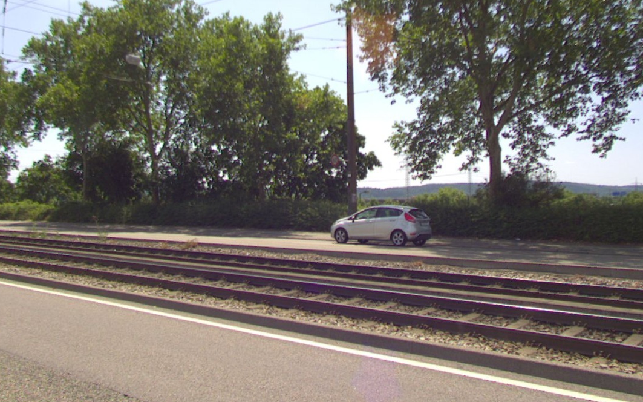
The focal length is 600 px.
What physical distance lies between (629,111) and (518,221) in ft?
19.9

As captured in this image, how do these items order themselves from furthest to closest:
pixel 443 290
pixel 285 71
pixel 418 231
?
pixel 285 71 > pixel 418 231 > pixel 443 290

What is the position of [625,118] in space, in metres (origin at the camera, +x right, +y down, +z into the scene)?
(12.12, -3.21, 24.43)

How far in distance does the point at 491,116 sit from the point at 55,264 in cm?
1987

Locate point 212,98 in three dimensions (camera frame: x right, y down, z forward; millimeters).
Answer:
(-6324, -5743, 34618)

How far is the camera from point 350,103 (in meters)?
31.1

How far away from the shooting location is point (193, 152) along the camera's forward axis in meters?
47.5

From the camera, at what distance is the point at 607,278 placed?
11.4 meters

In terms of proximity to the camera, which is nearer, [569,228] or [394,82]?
[569,228]

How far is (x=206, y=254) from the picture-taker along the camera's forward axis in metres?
16.8

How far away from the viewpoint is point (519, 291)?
10978 millimetres

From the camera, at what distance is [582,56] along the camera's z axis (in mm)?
25139

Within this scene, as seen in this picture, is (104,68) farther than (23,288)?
Yes

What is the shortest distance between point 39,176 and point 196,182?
107 ft

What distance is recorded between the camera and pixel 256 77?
3328 cm

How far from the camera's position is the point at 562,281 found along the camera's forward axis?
1170 cm

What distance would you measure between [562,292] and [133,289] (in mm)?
7496

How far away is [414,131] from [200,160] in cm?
1869

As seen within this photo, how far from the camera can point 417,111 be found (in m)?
29.7

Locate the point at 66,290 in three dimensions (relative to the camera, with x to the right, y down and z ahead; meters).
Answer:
(-4.28, 1.45, 10.03)

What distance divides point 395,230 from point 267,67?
16685 millimetres

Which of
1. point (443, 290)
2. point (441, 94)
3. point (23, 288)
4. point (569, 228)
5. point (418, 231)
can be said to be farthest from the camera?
point (441, 94)

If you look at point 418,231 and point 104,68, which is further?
point 104,68
